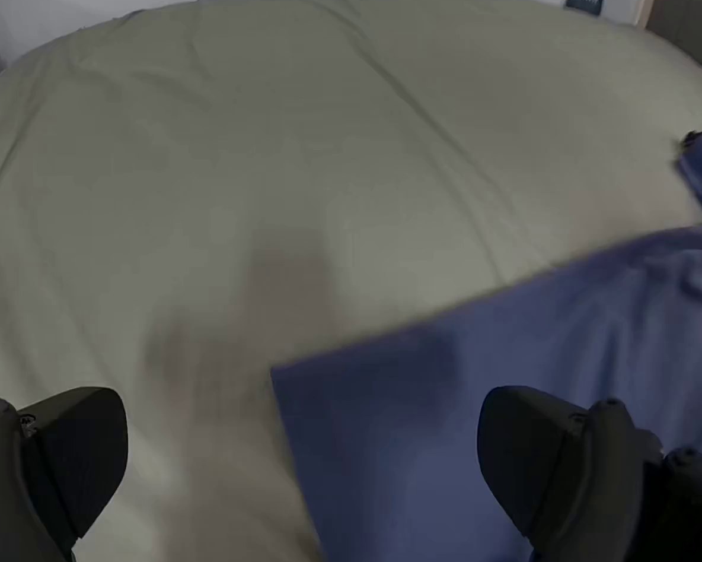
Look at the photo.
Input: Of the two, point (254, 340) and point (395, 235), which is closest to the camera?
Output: point (254, 340)
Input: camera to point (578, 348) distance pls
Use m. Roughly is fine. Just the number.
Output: 0.17
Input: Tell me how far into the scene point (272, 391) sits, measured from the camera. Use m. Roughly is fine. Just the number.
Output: 0.15
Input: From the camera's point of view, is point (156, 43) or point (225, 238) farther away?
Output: point (156, 43)
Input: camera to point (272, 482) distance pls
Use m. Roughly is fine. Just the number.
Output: 0.13
